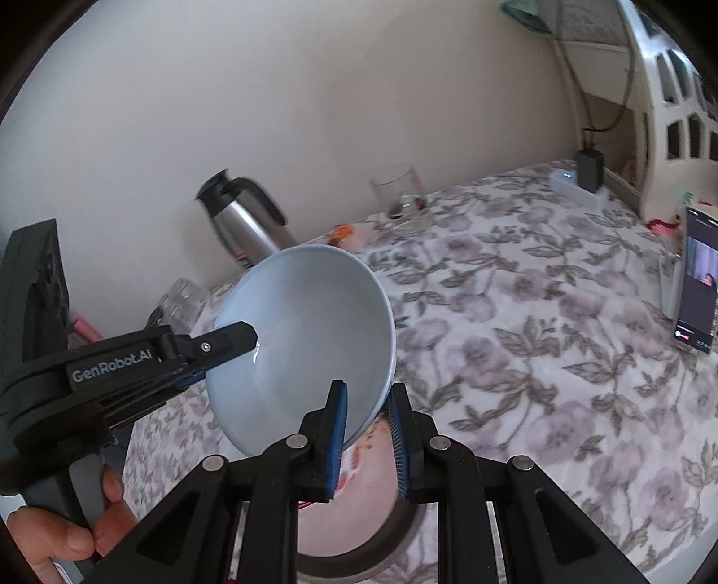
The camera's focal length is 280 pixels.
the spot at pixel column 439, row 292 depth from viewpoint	0.370 m
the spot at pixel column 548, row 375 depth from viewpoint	0.235 m
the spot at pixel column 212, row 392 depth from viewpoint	0.142 m
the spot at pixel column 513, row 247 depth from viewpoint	0.352 m
